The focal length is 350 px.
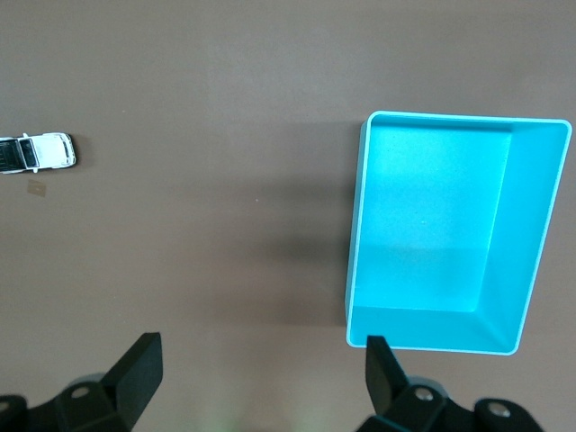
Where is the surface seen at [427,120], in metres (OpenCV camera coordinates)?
(0.174, -0.124, 0.441)

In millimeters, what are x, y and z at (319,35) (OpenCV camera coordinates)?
(40, -251, 479)

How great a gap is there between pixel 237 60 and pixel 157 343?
0.441 m

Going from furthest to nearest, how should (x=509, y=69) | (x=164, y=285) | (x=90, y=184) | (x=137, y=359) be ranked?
1. (x=164, y=285)
2. (x=90, y=184)
3. (x=509, y=69)
4. (x=137, y=359)

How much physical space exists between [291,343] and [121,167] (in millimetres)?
402

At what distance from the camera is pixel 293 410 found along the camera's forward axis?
641 millimetres

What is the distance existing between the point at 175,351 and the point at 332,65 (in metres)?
0.539

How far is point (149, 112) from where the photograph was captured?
513mm

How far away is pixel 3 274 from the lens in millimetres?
591

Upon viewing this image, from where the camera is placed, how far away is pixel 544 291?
0.562 meters

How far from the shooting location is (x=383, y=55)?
48.2 cm

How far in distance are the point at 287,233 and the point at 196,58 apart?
0.947 feet

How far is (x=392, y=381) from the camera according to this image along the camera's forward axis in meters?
0.115

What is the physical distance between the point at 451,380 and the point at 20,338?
77.6cm

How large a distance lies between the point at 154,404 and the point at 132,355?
63.2 centimetres

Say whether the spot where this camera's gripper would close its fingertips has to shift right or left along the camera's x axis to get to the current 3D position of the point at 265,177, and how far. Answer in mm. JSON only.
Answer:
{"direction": "left", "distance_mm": 26}

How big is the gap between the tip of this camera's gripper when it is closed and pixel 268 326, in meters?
0.453

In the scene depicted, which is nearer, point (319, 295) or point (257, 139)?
point (257, 139)

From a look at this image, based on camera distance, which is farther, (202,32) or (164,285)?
(164,285)

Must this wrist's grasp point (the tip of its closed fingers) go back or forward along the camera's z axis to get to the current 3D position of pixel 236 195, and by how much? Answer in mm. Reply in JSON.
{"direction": "forward", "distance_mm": 377}

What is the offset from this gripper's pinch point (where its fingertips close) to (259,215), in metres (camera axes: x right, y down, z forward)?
(-0.037, -0.063, 0.384)

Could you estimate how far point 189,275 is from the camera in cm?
57.8

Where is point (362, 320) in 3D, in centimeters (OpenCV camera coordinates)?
(11.3, 16.2, 54.3)

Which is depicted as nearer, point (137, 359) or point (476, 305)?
point (137, 359)

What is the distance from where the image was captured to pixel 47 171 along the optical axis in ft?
1.784

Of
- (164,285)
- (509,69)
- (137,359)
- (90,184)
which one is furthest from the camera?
(164,285)

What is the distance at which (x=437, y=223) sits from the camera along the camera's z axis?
540 mm
